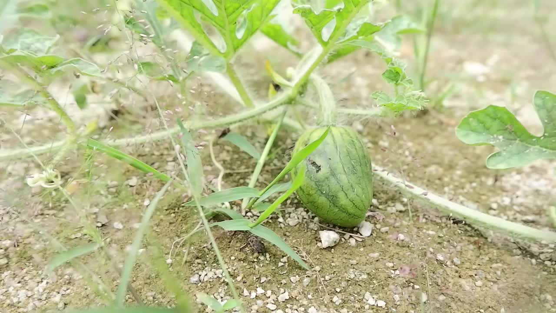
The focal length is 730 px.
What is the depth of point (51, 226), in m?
0.516
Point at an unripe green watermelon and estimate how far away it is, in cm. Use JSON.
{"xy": [336, 176], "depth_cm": 50.3}
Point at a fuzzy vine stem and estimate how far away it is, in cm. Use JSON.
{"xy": [263, 158], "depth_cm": 53.8}
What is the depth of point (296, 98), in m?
0.584
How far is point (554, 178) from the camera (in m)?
0.600
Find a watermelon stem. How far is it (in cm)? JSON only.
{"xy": [325, 101], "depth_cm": 55.3}
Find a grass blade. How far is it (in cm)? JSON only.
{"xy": [137, 245], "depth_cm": 42.5}
